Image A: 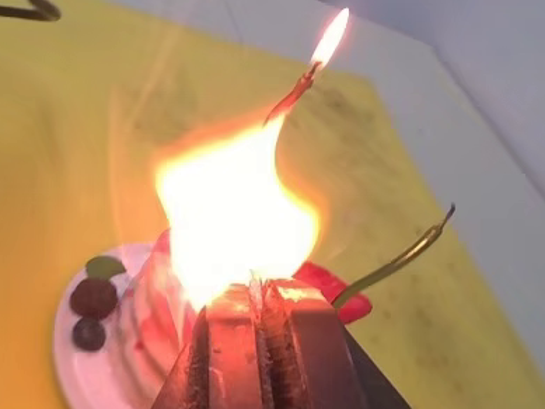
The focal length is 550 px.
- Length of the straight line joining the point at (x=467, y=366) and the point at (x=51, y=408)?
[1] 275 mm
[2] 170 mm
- [1]
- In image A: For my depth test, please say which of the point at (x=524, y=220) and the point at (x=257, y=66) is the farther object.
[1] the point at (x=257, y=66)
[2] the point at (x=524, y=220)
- [2]
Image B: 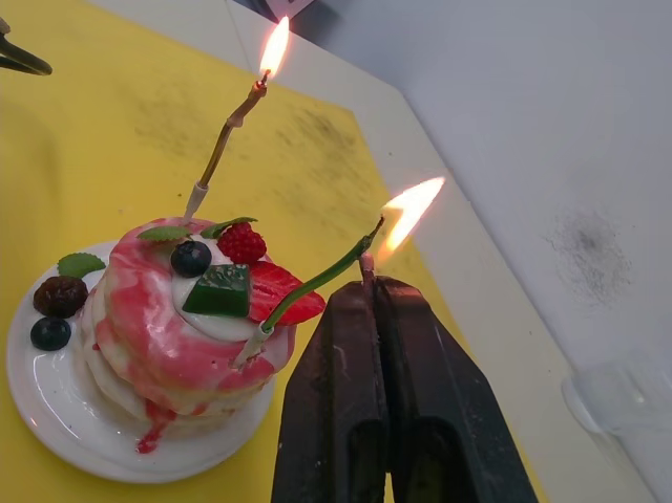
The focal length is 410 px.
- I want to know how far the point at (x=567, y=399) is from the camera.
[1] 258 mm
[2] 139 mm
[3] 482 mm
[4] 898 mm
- [3]
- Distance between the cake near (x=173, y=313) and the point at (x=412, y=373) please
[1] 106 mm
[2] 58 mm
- [1]
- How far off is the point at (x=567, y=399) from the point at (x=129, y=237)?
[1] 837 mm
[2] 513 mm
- [2]
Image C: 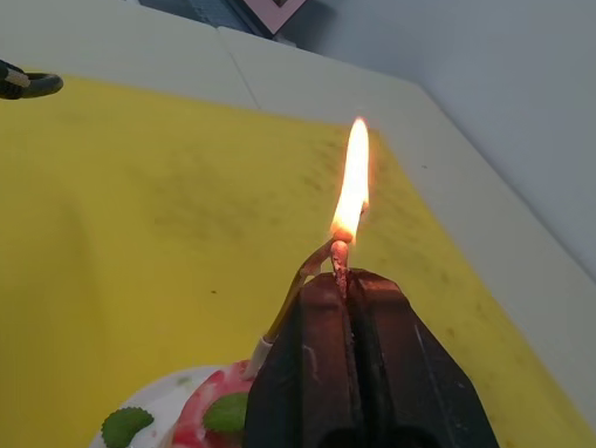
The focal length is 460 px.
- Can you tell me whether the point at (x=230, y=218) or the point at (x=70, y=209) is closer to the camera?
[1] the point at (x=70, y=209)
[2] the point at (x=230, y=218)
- [1]
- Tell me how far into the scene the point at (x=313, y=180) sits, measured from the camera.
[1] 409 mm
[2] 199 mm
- [1]
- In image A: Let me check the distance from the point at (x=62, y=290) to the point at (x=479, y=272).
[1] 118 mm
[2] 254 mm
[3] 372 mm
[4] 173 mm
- [3]
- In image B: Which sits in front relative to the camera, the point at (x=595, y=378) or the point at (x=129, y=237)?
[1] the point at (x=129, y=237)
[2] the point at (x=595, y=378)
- [1]
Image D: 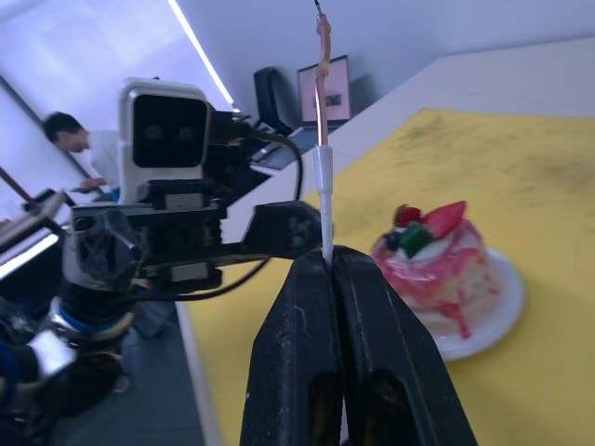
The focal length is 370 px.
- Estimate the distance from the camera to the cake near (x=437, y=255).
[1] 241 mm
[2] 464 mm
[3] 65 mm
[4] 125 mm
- [1]
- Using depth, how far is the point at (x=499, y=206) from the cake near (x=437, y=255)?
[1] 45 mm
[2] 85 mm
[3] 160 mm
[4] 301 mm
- [3]
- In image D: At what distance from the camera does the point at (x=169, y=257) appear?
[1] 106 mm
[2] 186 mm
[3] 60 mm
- [2]
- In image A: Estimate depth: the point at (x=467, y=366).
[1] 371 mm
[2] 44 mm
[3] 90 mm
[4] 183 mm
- [1]
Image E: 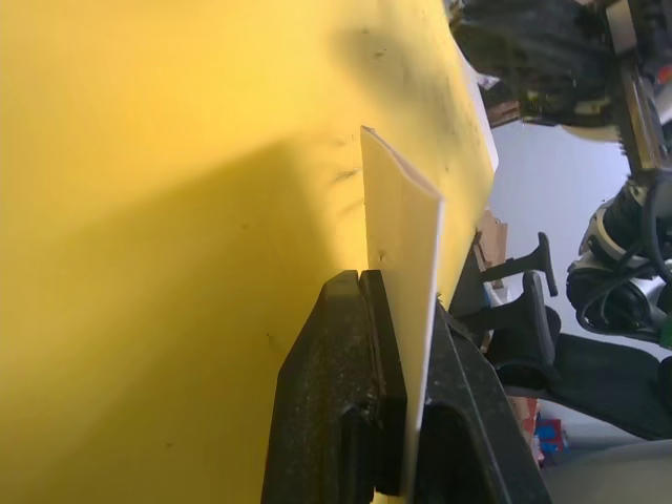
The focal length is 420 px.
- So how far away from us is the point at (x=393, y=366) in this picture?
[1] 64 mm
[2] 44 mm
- [1]
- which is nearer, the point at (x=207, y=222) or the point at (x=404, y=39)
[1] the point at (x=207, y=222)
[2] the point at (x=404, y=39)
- [1]
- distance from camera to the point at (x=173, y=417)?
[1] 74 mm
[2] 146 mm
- [1]
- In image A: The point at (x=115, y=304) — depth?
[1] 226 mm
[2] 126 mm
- [1]
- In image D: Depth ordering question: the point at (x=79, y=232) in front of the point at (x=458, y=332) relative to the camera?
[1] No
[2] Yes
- [2]
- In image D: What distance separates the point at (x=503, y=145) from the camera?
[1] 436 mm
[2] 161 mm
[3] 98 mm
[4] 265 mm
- [1]
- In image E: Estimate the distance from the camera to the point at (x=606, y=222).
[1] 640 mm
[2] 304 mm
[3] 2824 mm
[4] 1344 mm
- [2]
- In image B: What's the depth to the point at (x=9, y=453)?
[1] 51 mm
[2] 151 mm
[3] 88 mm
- [2]
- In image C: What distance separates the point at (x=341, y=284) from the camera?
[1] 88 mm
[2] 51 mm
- [1]
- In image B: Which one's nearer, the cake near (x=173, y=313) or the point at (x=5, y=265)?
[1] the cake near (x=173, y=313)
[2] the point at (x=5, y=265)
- [1]
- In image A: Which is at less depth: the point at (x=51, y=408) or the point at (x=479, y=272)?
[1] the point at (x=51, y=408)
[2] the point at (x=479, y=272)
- [1]
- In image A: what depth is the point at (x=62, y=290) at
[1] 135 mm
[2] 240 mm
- [2]
